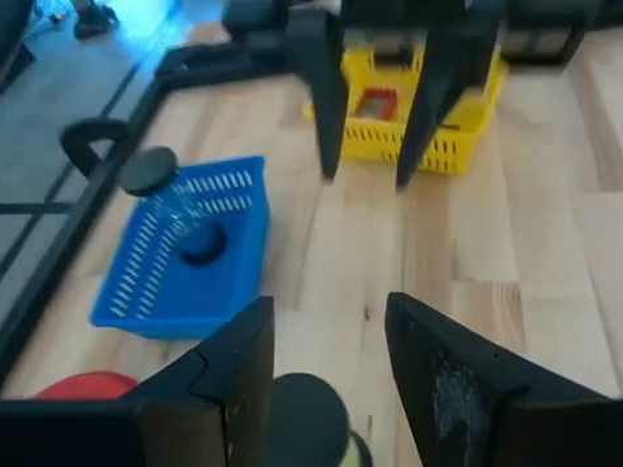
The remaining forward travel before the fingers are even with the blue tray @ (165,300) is 22.0 cm.
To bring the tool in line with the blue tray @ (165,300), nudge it left.
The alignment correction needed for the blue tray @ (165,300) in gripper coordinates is 12.2 cm to the left and 11.6 cm down.
